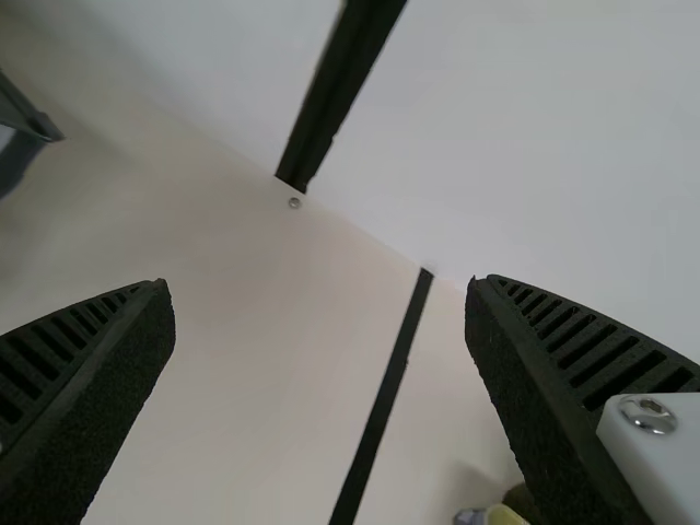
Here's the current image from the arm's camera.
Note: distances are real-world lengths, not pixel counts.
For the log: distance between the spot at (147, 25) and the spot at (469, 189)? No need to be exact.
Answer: It's about 33 cm.
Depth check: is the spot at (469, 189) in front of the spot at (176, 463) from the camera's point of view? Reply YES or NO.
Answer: NO
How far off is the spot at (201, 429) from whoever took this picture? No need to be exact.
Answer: It's roughly 32 cm from the lens.
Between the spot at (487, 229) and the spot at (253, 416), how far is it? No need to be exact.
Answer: That's roughly 28 cm.
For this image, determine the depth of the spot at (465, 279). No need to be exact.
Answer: Around 49 cm.
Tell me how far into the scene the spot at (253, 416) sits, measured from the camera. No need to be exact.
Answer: Somewhere near 34 cm.
